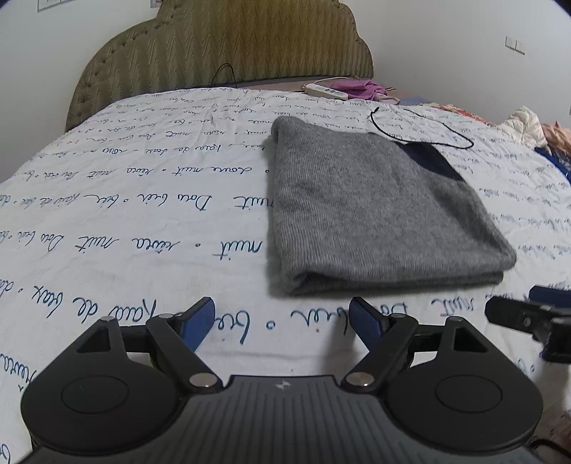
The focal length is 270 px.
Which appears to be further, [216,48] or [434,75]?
[434,75]

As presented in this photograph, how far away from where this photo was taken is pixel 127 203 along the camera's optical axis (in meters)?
0.240

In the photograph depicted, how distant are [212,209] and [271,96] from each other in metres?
0.497

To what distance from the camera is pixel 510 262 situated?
0.169m

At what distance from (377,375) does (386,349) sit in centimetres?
1.7

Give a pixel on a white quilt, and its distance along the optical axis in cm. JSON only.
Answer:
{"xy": [125, 213], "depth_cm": 22.6}

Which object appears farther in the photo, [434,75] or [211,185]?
[434,75]

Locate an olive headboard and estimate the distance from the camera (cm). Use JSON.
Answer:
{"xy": [228, 46], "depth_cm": 91.9}

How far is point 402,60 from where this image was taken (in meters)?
1.651

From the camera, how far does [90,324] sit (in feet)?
0.451

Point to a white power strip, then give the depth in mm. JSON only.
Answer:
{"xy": [324, 91], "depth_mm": 896}

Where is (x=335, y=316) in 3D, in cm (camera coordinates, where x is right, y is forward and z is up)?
(3.4, 16.1, -4.9)

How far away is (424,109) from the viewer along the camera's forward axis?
2.376 ft

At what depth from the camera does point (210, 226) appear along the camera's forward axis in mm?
221

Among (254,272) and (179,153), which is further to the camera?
(179,153)

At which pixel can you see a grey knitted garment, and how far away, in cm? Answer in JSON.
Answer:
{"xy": [375, 211], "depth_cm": 22.0}

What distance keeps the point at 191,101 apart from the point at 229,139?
0.314 m

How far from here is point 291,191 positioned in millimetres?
226

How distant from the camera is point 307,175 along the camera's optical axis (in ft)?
0.763

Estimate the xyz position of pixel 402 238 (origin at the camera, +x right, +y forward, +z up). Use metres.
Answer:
(0.091, 0.189, -0.001)

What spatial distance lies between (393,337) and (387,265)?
82 millimetres
